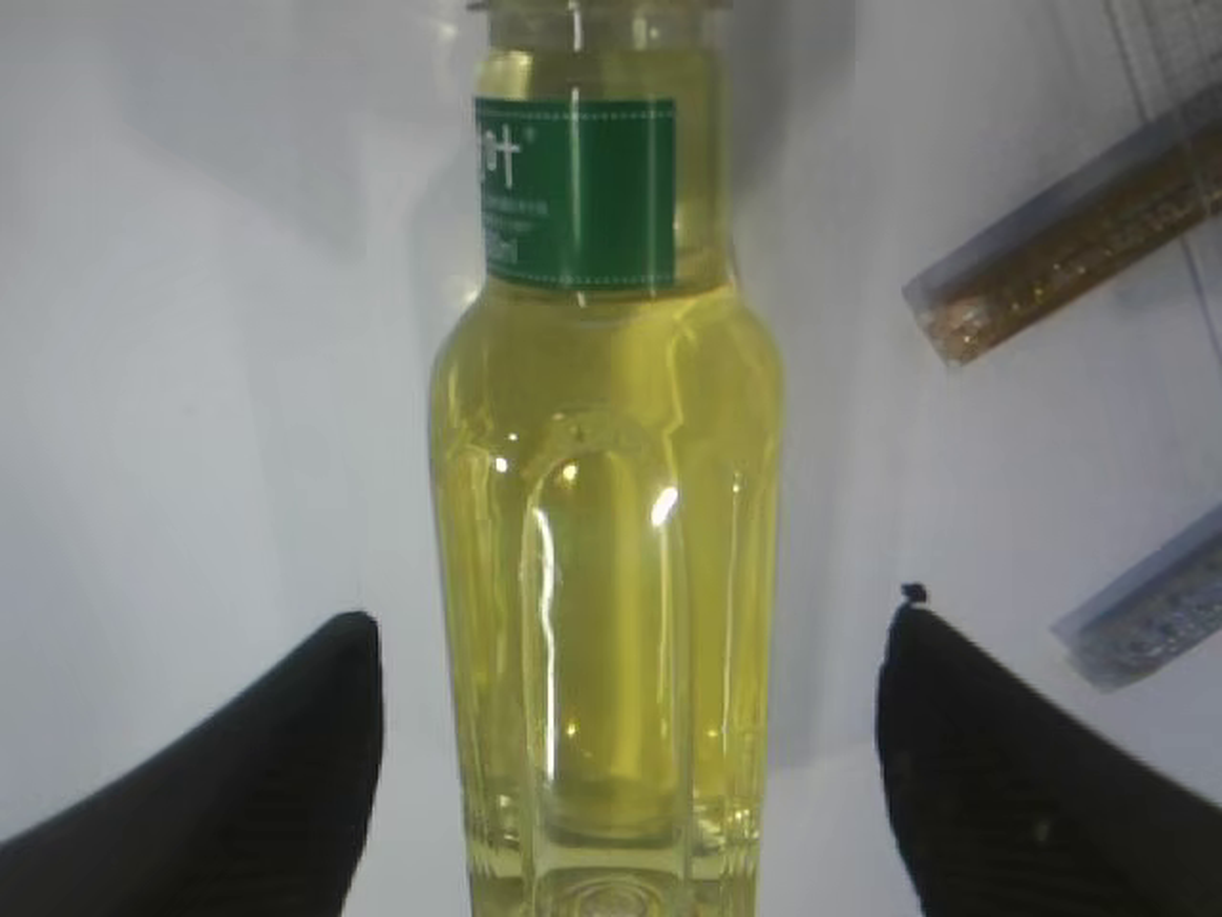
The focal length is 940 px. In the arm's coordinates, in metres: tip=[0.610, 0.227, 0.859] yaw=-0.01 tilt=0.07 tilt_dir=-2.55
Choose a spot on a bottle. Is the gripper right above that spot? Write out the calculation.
Bottle: pixel (604, 447)
Spot straight below the gripper: (640, 543)
Gap right in the picture ≈ -0.006 m
Gap up in the picture ≈ 0.016 m
Picture right, in the arm's axes = (cos(yaw), sin(yaw)) = (cos(-0.01), sin(-0.01)) = (1.000, -0.010)
Picture up, in the arm's axes = (-sin(yaw), cos(yaw)) = (0.010, 1.000)
Move = gap right × picture right + gap up × picture up = -0.006 × (1.000, -0.010) + 0.016 × (0.010, 1.000) = (-0.006, 0.016) m
New position = tip + move = (0.610, 0.227) + (-0.006, 0.016) = (0.604, 0.243) m
Length of the move = √((-0.006)² + 0.016²) = 0.017 m
Lined up (within 0.02 m)? 0.017 < 0.02, so yes
